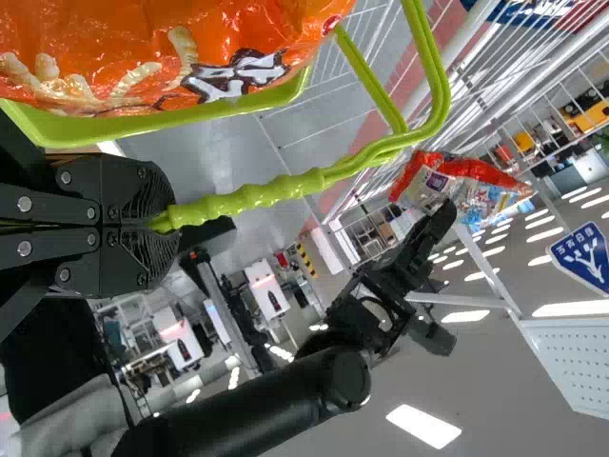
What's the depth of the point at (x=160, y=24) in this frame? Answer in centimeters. 13.3
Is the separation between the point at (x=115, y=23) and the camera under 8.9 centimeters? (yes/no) no
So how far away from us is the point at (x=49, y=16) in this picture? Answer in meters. 0.123
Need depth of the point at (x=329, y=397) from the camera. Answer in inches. 15.5
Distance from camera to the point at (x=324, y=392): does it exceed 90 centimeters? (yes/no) no
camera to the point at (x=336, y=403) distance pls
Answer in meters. 0.397
